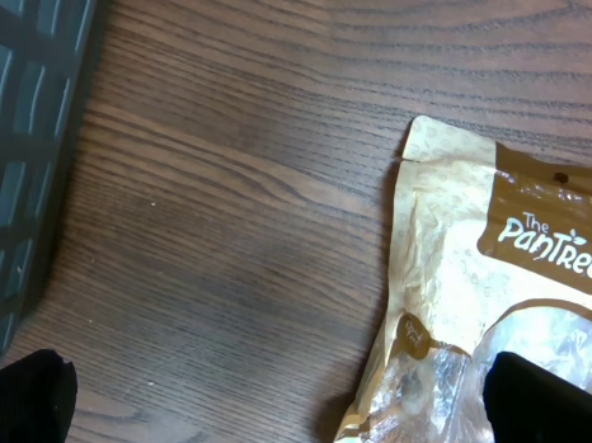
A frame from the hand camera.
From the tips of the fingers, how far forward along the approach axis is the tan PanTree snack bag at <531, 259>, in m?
about 0.098 meters
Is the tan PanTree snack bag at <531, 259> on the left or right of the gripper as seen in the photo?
right
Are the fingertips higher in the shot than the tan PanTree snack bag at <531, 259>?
no
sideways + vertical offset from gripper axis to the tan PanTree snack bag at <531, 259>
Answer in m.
0.127 meters to the right, 0.026 meters down
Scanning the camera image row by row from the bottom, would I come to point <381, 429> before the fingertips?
yes
